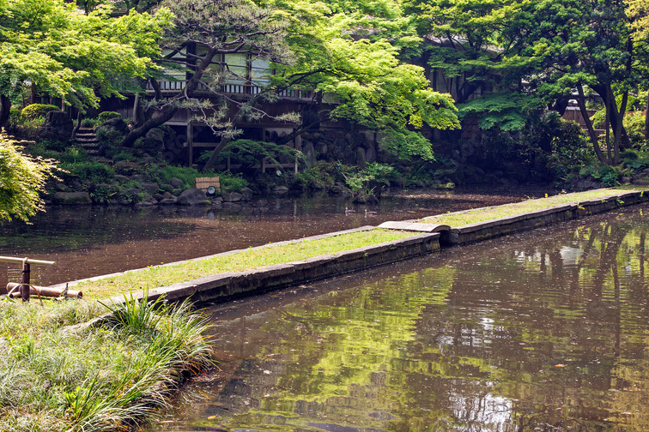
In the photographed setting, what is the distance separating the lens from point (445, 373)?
23.1ft

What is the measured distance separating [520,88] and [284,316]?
29.8m

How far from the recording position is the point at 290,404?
6207 mm

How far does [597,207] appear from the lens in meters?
23.4

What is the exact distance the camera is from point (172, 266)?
11127 millimetres

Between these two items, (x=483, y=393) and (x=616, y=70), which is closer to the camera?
(x=483, y=393)

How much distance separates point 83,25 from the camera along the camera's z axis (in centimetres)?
2041

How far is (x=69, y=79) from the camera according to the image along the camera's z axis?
18546 millimetres

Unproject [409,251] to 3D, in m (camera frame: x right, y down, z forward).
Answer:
(1.79, 0.75, 14.26)

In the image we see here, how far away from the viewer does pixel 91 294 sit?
27.8 feet

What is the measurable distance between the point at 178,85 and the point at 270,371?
22963 mm

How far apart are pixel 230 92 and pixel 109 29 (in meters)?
8.15

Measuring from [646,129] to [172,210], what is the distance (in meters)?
26.0

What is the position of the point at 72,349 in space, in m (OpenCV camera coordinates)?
(-2.23, 1.18, 6.06)

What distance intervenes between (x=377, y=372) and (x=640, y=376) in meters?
2.72

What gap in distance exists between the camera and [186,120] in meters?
28.6

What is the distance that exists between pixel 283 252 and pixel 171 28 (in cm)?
1425

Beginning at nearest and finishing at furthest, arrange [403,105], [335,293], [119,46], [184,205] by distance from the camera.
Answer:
1. [335,293]
2. [119,46]
3. [184,205]
4. [403,105]

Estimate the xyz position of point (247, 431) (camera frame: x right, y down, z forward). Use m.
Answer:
(-0.63, 1.78, 5.63)

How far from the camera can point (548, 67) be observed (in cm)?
3378

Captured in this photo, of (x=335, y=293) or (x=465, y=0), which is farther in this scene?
(x=465, y=0)

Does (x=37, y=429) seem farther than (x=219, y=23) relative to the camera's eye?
No

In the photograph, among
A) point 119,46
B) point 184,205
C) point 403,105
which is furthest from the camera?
point 403,105
